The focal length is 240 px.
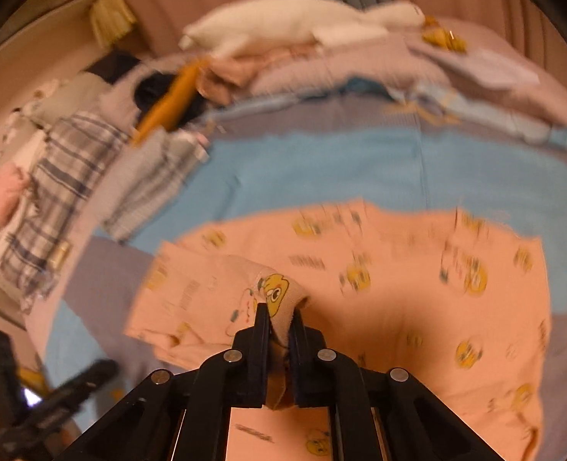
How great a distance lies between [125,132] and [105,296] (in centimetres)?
72.2

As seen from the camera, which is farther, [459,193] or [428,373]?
[459,193]

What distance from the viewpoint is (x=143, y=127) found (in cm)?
47.0

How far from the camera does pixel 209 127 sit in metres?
0.50

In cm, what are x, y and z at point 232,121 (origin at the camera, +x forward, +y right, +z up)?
(48.4, -11.3, 24.7)

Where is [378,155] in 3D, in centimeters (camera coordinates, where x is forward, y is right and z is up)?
(27.7, 12.1, 9.7)

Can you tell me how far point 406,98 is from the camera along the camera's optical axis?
1.032ft

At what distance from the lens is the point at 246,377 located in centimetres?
6.6

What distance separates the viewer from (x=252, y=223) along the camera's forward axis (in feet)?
0.88

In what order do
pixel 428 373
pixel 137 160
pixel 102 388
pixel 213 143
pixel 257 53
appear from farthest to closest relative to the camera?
pixel 257 53 > pixel 213 143 > pixel 137 160 > pixel 102 388 > pixel 428 373

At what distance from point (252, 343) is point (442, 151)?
316 millimetres

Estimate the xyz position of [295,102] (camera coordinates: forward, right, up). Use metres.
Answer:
(0.432, 0.025, 0.261)

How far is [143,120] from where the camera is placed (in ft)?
1.81

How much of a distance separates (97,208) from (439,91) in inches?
27.17

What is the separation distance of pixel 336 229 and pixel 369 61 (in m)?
0.39

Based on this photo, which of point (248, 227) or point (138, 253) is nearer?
point (248, 227)

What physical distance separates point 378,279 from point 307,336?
12.5 cm

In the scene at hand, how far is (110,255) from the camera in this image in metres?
0.35

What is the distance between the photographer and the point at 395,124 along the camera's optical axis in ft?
0.95

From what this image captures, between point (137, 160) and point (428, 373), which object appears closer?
point (428, 373)

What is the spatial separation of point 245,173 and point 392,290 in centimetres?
24.7

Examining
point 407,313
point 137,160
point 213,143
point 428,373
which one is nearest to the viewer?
point 428,373

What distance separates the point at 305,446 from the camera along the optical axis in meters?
0.12
